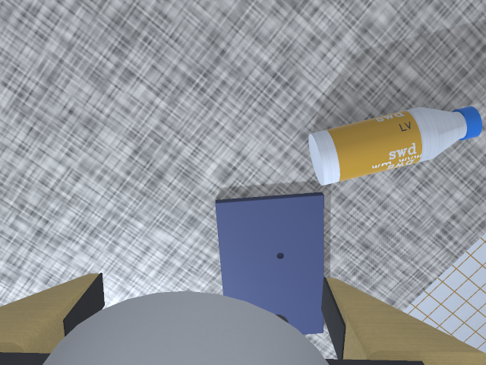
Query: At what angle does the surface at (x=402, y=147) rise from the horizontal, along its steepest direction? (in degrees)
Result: 1
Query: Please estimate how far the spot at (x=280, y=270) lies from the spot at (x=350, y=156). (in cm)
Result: 15.4
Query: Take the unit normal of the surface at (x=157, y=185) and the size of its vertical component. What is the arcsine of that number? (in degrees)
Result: 90
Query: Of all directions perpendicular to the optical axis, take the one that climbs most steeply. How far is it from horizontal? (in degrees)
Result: 18
